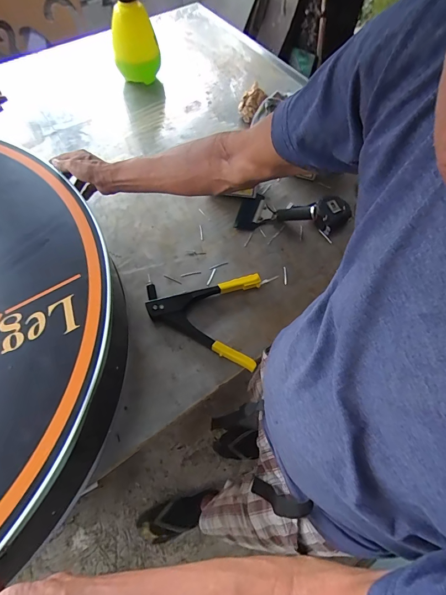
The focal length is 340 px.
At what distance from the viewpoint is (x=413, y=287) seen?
0.219m

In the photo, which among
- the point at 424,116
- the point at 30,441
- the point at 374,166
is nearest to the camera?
the point at 424,116

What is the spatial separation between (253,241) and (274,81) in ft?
2.621

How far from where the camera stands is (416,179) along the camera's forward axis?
0.758ft

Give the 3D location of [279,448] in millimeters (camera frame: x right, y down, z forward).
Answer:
(66, 176, 400)

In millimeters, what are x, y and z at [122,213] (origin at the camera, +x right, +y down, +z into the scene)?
(-238, -200, 796)

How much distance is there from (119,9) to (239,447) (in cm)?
138.8

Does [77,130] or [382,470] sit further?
[77,130]

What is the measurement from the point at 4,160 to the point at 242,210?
0.497 meters

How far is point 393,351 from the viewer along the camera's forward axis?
242 mm

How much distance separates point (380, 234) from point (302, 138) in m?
0.133

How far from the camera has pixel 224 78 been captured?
3.621ft

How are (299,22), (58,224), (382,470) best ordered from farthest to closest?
(299,22) → (58,224) → (382,470)

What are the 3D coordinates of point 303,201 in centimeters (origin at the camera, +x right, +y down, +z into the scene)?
(19.4, -23.5, 82.2)

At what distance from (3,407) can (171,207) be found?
0.545 metres

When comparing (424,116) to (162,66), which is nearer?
(424,116)

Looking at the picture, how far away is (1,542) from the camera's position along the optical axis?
0.366m

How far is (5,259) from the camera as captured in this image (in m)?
0.541

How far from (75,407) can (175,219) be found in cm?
49.5

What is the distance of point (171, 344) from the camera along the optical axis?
65.3 centimetres

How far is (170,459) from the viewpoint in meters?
1.226

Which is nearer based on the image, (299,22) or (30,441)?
(30,441)

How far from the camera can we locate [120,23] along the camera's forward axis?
2.905 feet
